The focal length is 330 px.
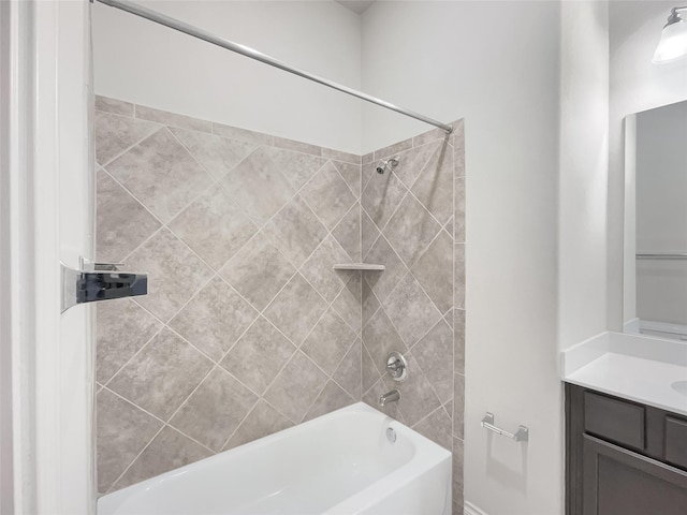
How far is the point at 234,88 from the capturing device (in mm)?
1661

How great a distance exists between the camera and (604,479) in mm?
1160

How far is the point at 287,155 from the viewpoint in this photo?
1807 mm

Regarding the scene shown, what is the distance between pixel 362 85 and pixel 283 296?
1.46 meters

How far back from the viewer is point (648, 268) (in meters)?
1.46

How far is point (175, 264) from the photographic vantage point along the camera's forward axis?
1.48 m

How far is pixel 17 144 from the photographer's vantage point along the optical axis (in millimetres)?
305

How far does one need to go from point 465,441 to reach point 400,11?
7.46 ft

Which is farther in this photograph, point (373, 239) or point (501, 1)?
point (373, 239)

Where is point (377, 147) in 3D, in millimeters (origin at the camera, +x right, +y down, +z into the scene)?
(205, -668, 2021)

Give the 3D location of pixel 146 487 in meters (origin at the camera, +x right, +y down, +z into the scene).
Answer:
(-0.81, 0.95, 1.37)

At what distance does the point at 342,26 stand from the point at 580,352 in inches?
85.6

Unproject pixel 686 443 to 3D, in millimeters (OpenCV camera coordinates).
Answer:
(1017, 552, 988)

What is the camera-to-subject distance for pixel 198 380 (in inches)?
60.5

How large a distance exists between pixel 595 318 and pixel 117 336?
6.67 feet

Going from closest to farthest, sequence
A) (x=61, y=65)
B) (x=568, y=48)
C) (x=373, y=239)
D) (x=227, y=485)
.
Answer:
1. (x=61, y=65)
2. (x=568, y=48)
3. (x=227, y=485)
4. (x=373, y=239)

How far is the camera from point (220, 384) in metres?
1.59

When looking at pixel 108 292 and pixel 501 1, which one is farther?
pixel 501 1

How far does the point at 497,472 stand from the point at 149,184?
76.0 inches

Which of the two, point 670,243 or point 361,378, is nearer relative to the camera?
point 670,243

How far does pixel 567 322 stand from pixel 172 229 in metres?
1.67

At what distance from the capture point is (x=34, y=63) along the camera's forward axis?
1.06 ft

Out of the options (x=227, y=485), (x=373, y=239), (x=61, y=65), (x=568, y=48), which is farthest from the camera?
(x=373, y=239)
